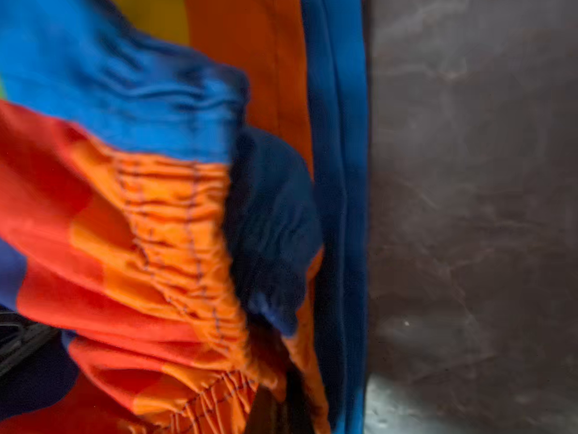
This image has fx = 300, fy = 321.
1. please estimate depth for point (x=141, y=340)
Use centimeters.
about 10.3cm
2. Distance, point (x=527, y=103) to point (x=533, y=314)? Use centimeters.
about 5.1cm
3. How far back from the lens is point (x=195, y=430)? Use centimeters.
about 11.0cm
4. What's the camera's distance to point (x=323, y=281)? Use centimeters.
about 10.2cm
5. What is the distance between the camera and point (x=352, y=416)? Use centimeters.
about 10.5cm
6. How far away does point (x=373, y=393) sit from the point where this was shot? Use centimeters.
about 10.4cm
